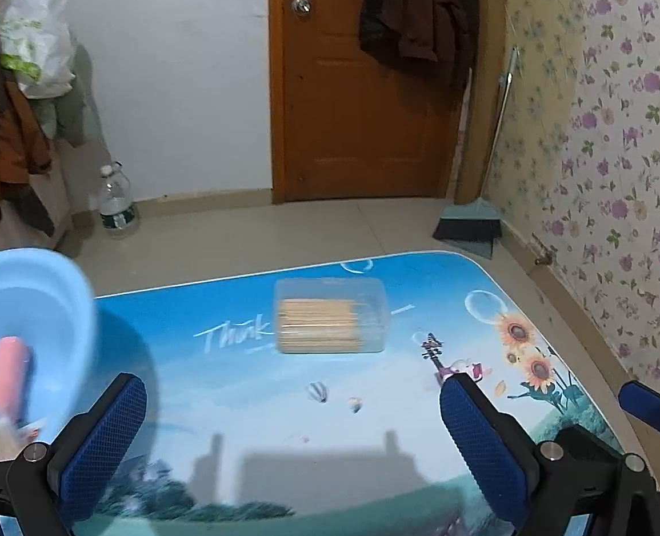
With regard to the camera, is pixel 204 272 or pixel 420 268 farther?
pixel 204 272

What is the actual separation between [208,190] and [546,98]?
1495 mm

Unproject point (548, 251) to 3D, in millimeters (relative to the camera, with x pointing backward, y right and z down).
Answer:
(-1209, 874, -67)

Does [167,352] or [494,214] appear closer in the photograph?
[167,352]

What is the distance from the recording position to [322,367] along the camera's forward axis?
0.263 meters

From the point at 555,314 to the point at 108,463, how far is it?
141.2 centimetres

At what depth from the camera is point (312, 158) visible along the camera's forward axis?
4.967 feet

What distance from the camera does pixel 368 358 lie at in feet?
0.894

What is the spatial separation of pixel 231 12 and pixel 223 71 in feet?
0.839

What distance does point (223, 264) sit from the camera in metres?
1.246

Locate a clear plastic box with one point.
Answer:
(330,315)

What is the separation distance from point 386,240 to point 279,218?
0.467 metres

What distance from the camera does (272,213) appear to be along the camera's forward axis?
1.539m

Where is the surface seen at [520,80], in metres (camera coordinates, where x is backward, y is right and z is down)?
(-1.165, 0.817, -0.774)

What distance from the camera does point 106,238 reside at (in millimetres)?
1326

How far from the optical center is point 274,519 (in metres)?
0.164

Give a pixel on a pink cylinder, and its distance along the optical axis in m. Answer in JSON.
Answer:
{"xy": [3, 383], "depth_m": 0.171}

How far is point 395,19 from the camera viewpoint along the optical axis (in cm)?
102.5

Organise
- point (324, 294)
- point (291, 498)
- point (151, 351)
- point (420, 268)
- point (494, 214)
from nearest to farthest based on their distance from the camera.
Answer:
1. point (291, 498)
2. point (151, 351)
3. point (324, 294)
4. point (420, 268)
5. point (494, 214)
